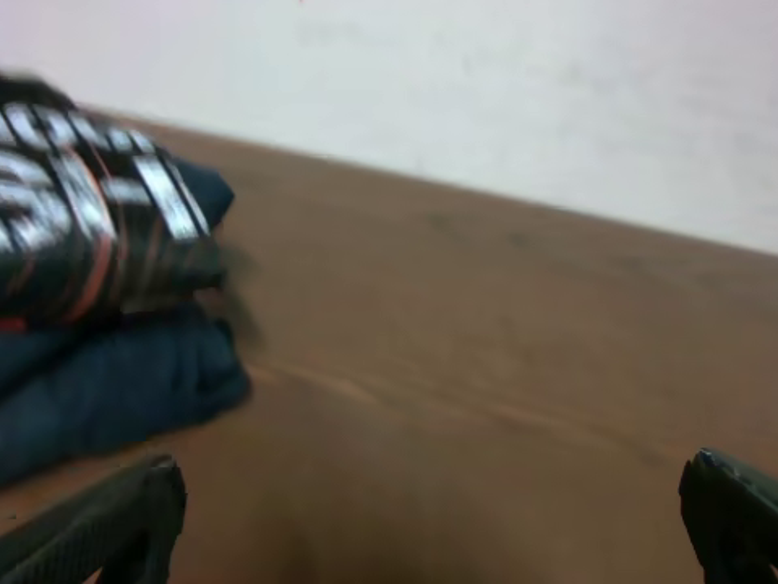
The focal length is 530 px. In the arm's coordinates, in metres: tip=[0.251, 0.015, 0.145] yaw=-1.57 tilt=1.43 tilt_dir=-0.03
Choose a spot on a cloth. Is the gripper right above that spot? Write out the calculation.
Cloth: at (33, 398)
Going straight down, the gripper lands: below the picture
Offset right in the picture ≈ -0.148 m
Offset up in the picture ≈ 0.095 m
Picture right, in the arm's axes = (cos(yaw), sin(yaw)) = (cos(-1.57), sin(-1.57)) = (0.001, -1.000)
Picture up, in the arm's axes = (-sin(yaw), cos(yaw)) = (1.000, 0.001)
Move = offset right · picture right + offset up · picture up = -0.148 · (0.001, -1.000) + 0.095 · (1.000, 0.001) = (0.095, 0.148) m
New position = tip + move = (0.251, 0.015) + (0.095, 0.148) = (0.346, 0.163) m
Length of the move = √(0.095² + 0.148²) = 0.176 m
Lined up (within 0.02 m)? 0.176 ≥ 0.02, so no
